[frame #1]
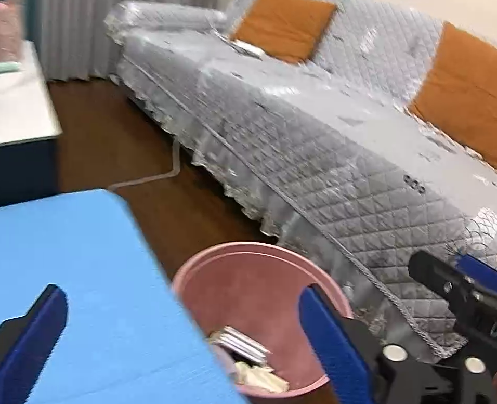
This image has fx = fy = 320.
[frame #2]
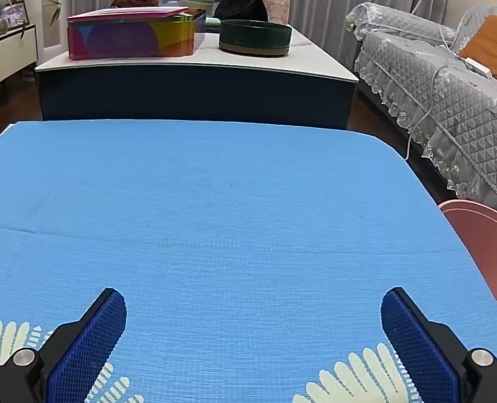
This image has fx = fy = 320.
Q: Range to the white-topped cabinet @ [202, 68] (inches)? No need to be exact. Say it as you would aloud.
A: Nineteen inches.
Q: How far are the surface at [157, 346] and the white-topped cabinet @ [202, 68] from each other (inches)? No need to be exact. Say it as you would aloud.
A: Seventeen inches.
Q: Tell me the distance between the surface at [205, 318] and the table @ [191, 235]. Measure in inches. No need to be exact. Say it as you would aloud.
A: Four inches.
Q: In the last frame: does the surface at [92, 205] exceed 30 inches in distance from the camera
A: No.
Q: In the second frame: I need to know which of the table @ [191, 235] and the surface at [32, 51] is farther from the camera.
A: The surface at [32, 51].
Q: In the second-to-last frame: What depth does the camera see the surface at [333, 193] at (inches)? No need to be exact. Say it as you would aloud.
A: Twenty-seven inches.
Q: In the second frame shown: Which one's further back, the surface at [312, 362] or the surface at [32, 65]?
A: The surface at [32, 65].
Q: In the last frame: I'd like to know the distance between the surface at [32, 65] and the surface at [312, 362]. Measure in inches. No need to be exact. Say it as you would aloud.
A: Eighty-four inches.
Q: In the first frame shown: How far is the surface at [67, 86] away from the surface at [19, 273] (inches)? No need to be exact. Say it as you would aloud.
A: Seventy-eight inches.
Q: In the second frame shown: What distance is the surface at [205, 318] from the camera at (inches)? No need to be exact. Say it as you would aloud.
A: Ten inches.
